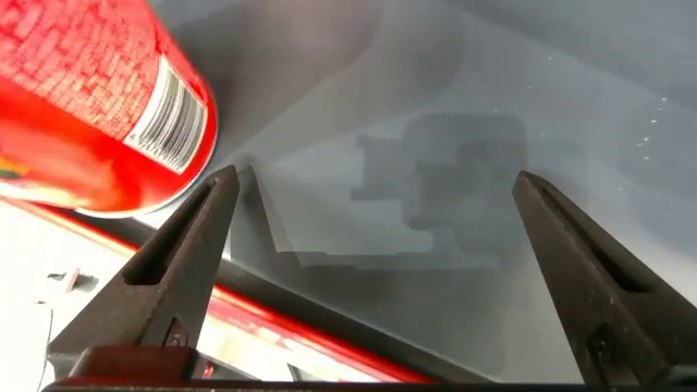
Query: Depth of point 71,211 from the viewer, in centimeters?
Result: 13.1 cm
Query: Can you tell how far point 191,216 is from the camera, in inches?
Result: 3.9 in
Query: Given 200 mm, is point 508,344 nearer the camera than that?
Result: yes
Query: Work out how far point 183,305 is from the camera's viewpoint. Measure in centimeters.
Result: 8.2 cm
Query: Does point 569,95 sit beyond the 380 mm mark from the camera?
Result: no
